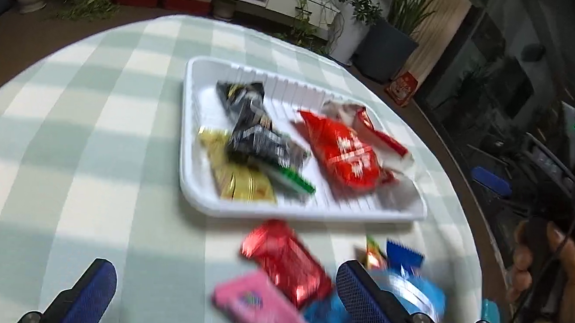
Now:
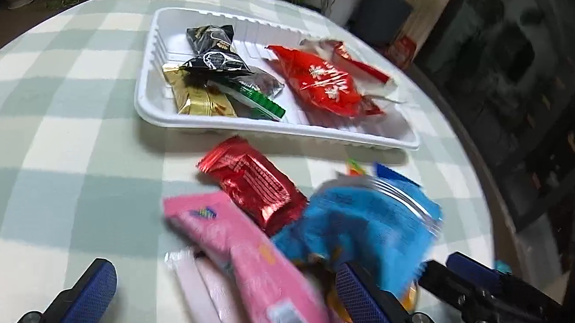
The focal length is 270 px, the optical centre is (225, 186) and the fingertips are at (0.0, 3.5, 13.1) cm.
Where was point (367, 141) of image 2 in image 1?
[383, 219]
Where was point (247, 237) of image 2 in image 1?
out of view
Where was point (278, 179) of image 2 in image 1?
[310, 265]
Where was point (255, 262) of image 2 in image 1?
out of view
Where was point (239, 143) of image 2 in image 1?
[278, 228]
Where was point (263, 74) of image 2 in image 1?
[295, 146]
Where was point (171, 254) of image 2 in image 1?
out of view
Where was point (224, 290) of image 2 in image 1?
out of view
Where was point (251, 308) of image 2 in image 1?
out of view
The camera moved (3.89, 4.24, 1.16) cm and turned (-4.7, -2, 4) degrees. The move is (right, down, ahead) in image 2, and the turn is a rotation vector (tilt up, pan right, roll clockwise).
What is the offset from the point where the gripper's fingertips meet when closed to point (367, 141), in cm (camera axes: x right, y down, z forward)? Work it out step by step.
In image 1: (383, 219)
Lens distortion: too large to triangulate
Estimated depth ~ 21.8 cm
Right of the camera ~ 12.8 cm
Down from the camera ~ -4.1 cm
Offset = (right, down, depth) - fingertips = (12.8, -4.1, 21.8) - (0.0, 3.5, 13.1) = (12.8, -7.6, 8.7) cm
Is that point where the fingertips would close? no
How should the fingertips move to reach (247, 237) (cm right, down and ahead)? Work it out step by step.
In image 1: out of view, so can't triangulate
Estimated depth ~ 14.1 cm
Right of the camera = (x - centre x) * depth / focal length = (247 - 225) * 14.1 / 270 = 1.1 cm
Down from the camera = (y - centre y) * depth / focal length = (237 - 186) * 14.1 / 270 = 2.7 cm
Offset = (right, down, depth) - fingertips = (1.1, 2.7, 14.1) - (0.0, 3.5, 13.1) = (1.1, -0.8, 1.0) cm
Is that point where the fingertips would close? maybe
